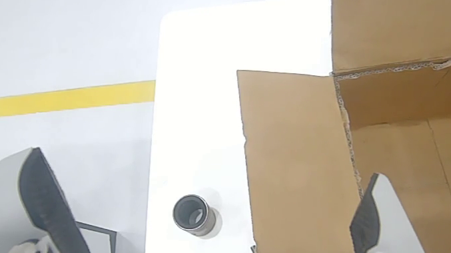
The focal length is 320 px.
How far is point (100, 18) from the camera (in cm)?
148.9
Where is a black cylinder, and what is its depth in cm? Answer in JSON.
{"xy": [195, 215], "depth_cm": 44.3}
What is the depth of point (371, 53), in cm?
36.9
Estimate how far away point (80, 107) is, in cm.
132.8
